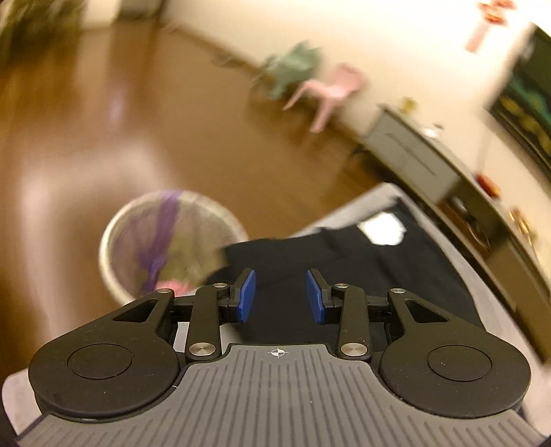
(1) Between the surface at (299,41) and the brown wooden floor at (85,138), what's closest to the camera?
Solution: brown wooden floor at (85,138)
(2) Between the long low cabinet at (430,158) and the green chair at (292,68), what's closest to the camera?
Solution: long low cabinet
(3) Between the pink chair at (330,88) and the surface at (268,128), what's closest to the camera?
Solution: surface at (268,128)
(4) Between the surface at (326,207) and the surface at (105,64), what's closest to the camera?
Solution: surface at (326,207)
